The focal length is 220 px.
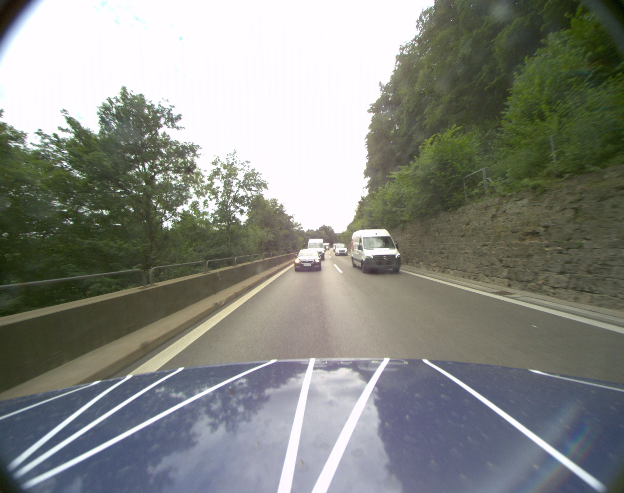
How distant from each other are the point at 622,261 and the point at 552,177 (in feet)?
10.8

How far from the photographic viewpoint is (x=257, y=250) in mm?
30859

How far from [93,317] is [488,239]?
432 inches

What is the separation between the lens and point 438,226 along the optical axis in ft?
39.2

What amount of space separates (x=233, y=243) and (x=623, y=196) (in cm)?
2403

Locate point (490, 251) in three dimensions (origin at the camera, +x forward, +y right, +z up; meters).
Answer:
(7.91, 6.42, -0.10)

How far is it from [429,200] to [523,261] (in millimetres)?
6055

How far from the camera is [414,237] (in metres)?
14.6

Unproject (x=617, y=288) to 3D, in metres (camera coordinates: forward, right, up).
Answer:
(4.45, 6.18, -0.80)

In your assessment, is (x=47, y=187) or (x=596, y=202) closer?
(x=596, y=202)

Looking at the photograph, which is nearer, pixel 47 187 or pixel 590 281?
pixel 590 281

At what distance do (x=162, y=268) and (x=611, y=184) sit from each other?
1581 centimetres

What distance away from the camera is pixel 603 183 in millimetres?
5084

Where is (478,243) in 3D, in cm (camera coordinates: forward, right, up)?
(858, 647, 23)

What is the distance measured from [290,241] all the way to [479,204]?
55052 mm

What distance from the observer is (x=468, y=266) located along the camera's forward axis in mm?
8825

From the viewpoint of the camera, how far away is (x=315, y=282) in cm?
1016

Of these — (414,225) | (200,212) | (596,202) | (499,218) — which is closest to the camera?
(596,202)

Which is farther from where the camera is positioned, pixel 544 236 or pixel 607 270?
pixel 544 236

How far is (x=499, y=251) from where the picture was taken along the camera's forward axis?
7484mm

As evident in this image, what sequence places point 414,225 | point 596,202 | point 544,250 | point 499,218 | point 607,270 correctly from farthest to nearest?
point 414,225
point 499,218
point 544,250
point 596,202
point 607,270

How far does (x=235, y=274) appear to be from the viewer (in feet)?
29.5

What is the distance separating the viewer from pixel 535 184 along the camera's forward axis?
700cm
